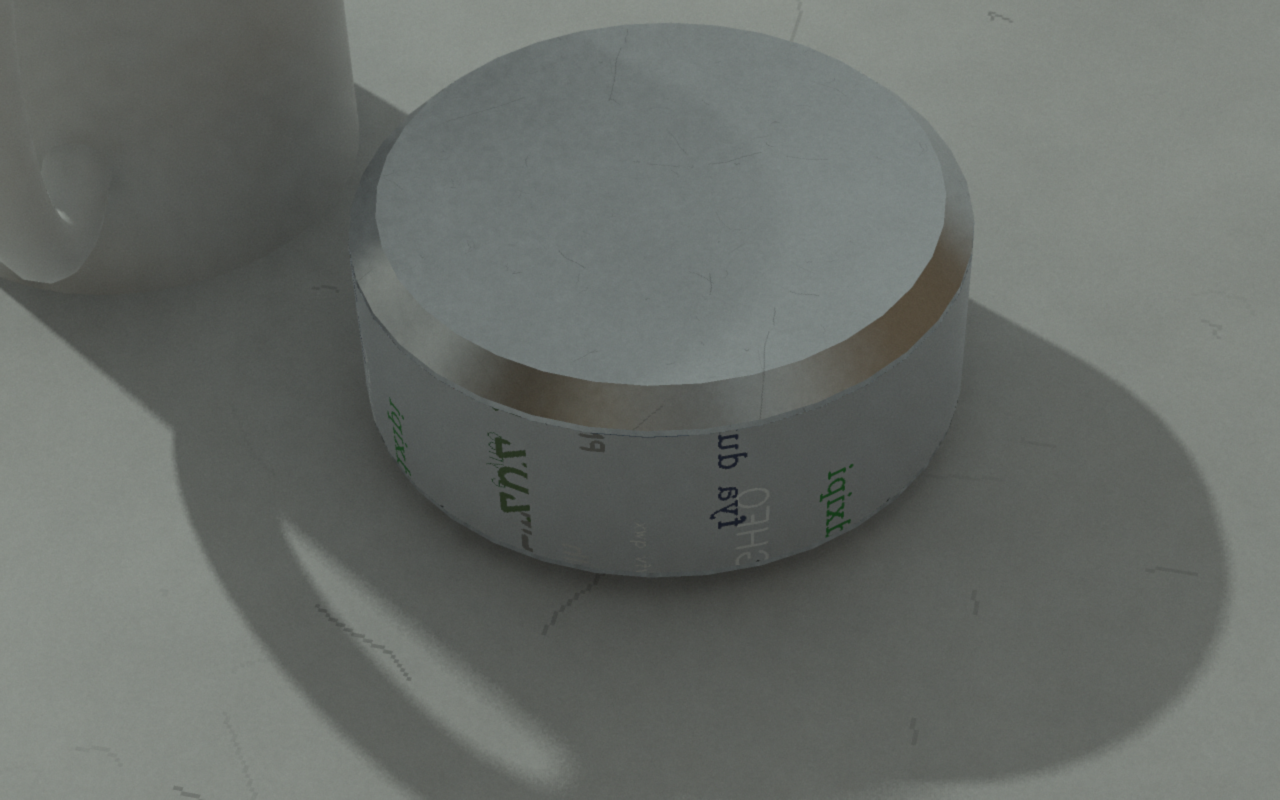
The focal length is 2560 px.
Comparing the can at x=662, y=298 and pixel x=351, y=311, the more distant object is pixel x=351, y=311.
In this image, the depth of pixel x=280, y=68 is roughly 37 centimeters.
The range from the camera to pixel x=742, y=24 is 43 centimeters.
The estimated distance from the can at x=662, y=298 to pixel x=351, y=311 is 7 centimeters.
Pixel x=627, y=148 is at a depth of 35 centimeters.
Pixel x=1226, y=741 lies at roughly 32 centimeters from the camera.
Pixel x=193, y=97 sits 37 centimeters from the camera.
Judging by eye, pixel x=73, y=61 is 36 centimeters from the camera.
